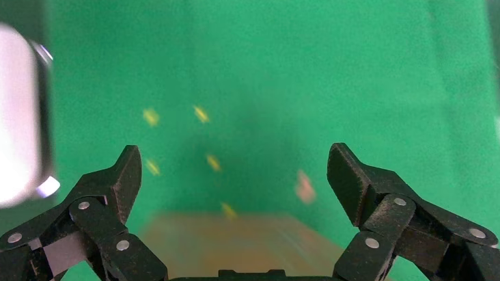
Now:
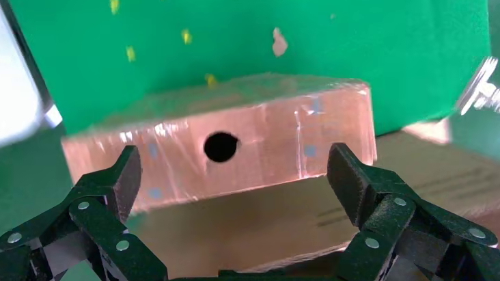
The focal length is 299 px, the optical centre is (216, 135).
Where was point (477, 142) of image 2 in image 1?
out of view
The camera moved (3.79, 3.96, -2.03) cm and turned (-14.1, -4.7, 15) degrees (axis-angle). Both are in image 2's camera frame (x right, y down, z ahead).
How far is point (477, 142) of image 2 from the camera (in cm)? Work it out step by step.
Same point in image 1: out of view, so can't triangulate
Estimated depth ~ 39.5 cm
